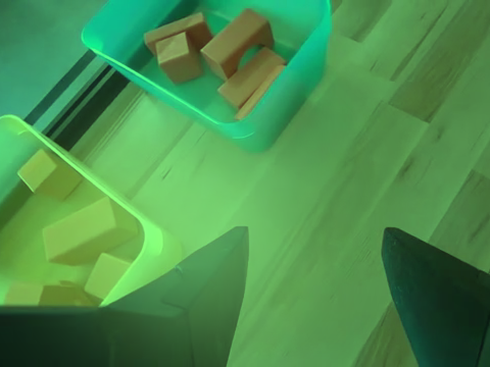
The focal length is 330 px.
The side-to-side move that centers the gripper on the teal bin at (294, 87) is 0.8 cm to the left.
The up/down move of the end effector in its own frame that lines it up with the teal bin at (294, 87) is 4.1 cm up.
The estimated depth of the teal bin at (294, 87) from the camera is 25.3 cm.
